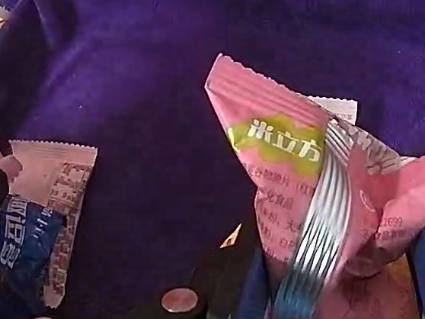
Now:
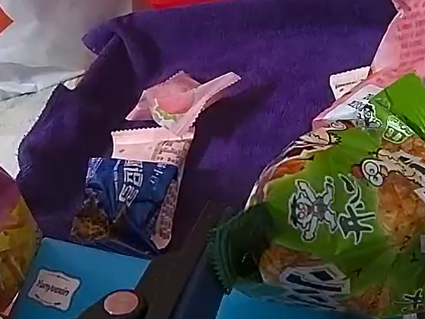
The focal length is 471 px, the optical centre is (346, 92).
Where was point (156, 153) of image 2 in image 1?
[51, 184]
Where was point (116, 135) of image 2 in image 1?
[14, 145]
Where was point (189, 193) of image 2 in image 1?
[89, 234]
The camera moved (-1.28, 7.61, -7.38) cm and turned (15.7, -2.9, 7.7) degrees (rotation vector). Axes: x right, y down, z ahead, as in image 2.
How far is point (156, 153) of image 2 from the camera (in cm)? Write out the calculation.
In image 1: (51, 184)
Lens distortion: too large to triangulate
Depth by eye ≈ 24.5 cm
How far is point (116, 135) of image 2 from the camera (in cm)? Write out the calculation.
In image 1: (14, 145)
Lens distortion: too large to triangulate
Depth by eye ≈ 25.9 cm
